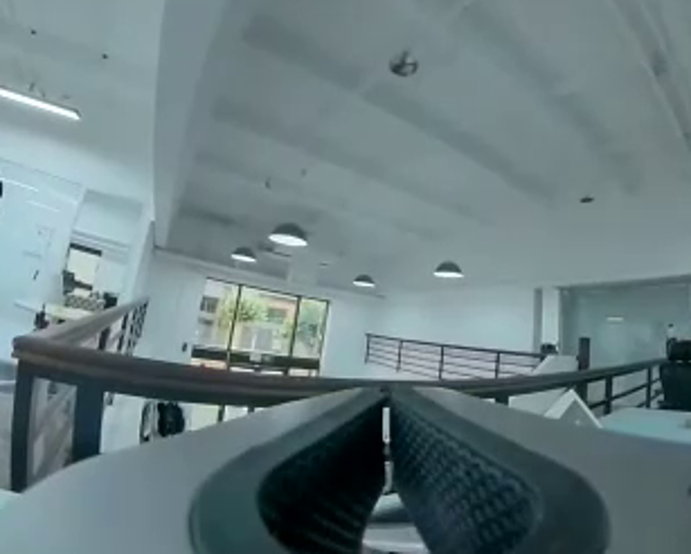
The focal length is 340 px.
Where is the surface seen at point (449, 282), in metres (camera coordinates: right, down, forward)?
(2.163, 0.145, 6.909)

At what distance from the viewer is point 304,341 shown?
7.445 meters

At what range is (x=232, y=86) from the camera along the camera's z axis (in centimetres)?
363.3

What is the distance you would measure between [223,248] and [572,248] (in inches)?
272.24

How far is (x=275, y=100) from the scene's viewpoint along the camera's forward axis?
3808 mm

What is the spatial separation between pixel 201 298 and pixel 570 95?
23.802ft

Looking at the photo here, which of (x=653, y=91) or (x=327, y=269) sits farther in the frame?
(x=327, y=269)

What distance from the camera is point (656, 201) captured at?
3.923m

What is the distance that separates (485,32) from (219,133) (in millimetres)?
3975

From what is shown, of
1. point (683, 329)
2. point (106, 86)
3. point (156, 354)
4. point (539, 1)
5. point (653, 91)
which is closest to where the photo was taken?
point (539, 1)

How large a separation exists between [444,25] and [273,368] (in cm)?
681.0

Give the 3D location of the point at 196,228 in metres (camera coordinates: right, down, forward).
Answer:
(-3.194, -0.981, 7.003)

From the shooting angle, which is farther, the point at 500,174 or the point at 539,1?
the point at 500,174

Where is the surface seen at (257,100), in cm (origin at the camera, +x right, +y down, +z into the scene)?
(-113.9, -217.3, 384.8)

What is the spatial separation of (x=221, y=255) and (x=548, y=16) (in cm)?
703.6

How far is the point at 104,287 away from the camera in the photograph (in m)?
6.088

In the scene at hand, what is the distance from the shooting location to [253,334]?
720.6 centimetres

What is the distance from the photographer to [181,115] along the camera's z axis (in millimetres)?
1767

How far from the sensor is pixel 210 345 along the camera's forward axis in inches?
277.67

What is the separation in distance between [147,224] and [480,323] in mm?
6139

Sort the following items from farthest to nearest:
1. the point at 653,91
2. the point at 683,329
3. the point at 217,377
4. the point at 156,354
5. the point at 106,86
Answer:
the point at 156,354 → the point at 683,329 → the point at 106,86 → the point at 653,91 → the point at 217,377

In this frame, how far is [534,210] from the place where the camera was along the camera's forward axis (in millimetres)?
5689
